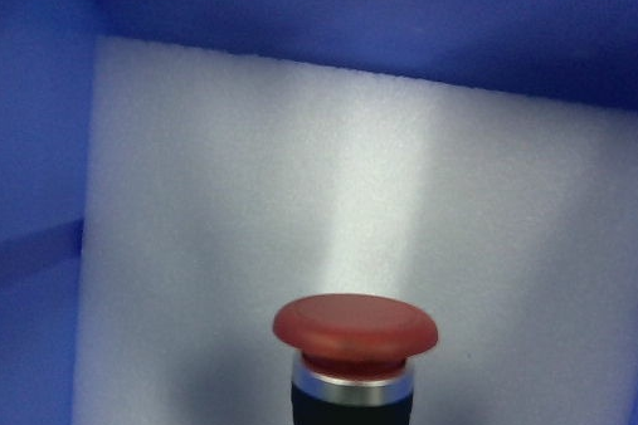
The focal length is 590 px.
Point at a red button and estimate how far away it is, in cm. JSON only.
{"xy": [371, 332], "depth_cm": 14.1}
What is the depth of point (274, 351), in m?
0.186
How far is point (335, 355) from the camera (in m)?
0.137
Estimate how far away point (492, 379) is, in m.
0.186
